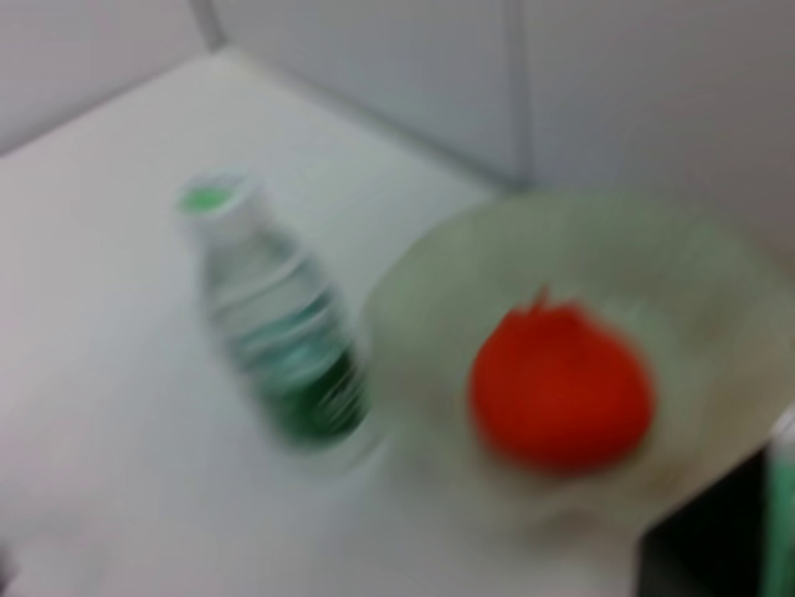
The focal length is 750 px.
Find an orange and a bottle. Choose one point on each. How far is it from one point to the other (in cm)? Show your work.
Orange: pixel (559, 387), depth: about 34.7 cm
Bottle: pixel (280, 337), depth: about 34.0 cm
Difference across the image: about 13.0 cm
Depth difference = 34.7 - 34.0 = 0.7 cm
Distance = sqrt(difference across the image^2 + depth difference^2) = sqrt(13.0^2 + 0.7^2) = 13.0 cm
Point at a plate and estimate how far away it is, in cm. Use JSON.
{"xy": [410, 286], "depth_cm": 40.8}
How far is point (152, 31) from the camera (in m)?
0.728
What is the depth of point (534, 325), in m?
0.364
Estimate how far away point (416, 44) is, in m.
0.538
